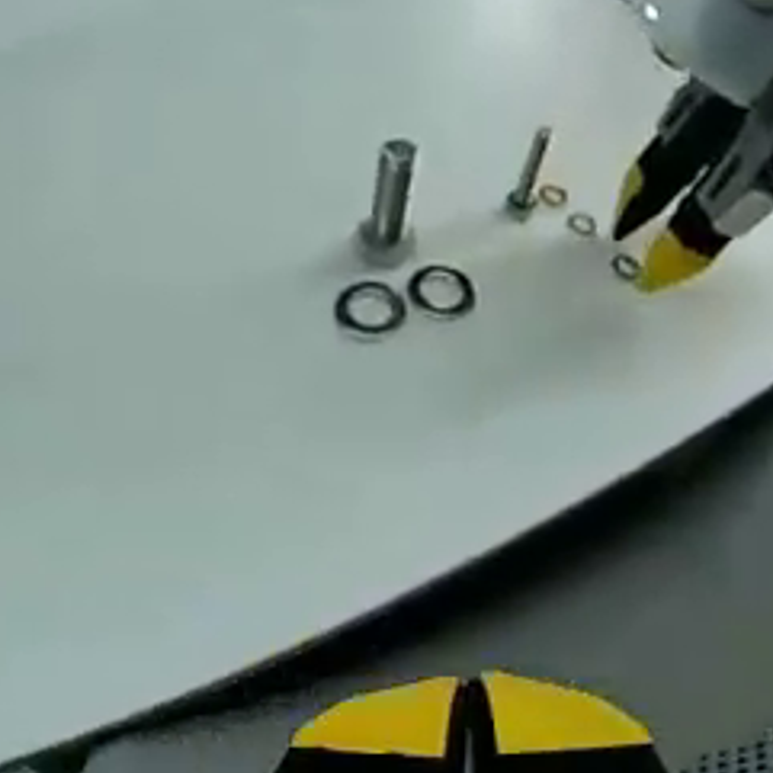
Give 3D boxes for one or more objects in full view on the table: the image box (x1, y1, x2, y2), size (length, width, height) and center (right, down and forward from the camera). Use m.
1. large metal bolt: [356, 138, 417, 266], [0.025, 0.018, 0.066], [0.000, -0.088, 0.333] m

